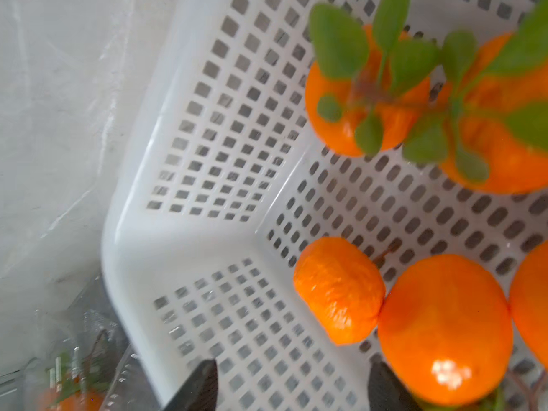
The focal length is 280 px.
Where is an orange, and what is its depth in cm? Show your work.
Position in the image: (443, 320)
Opposite edges: (383, 352), (509, 310)
Span in the image = sqrt((509 - 383)^2 + (352 - 310)^2) = 133 px
Real span ≈ 5.5 cm
Distance = focal length * real span / span in the image = 280 * 5.5 / 133 = 11.6 cm
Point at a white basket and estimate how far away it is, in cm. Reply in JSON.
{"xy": [234, 186], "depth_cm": 20.2}
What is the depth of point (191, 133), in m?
0.153
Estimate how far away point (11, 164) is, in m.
0.198
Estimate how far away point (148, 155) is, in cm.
14.4
